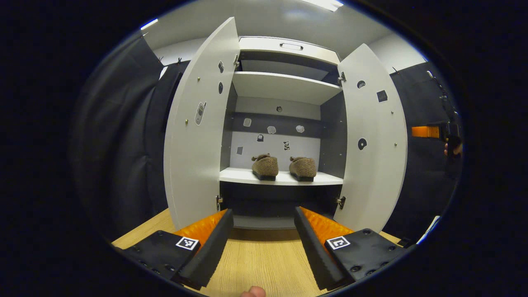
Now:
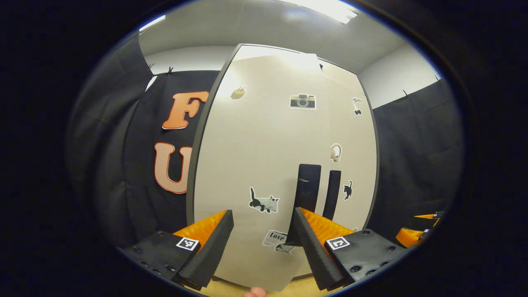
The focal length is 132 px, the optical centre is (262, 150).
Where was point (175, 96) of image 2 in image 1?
hidden
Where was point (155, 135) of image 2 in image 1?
hidden
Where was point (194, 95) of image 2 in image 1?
hidden
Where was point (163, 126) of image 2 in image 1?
hidden
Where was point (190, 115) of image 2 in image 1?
hidden
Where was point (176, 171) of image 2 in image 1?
hidden
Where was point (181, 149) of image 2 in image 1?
hidden
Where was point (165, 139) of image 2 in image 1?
hidden
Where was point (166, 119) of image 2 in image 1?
hidden
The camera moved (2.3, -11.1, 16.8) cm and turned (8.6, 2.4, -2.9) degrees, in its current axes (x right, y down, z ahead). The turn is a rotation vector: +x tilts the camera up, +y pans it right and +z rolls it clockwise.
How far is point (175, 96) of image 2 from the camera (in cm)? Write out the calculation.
Same point in image 1: hidden, so can't triangulate
Depth ≈ 73.2 cm
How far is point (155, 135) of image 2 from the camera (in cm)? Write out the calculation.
Same point in image 1: hidden, so can't triangulate
Depth ≈ 66.3 cm
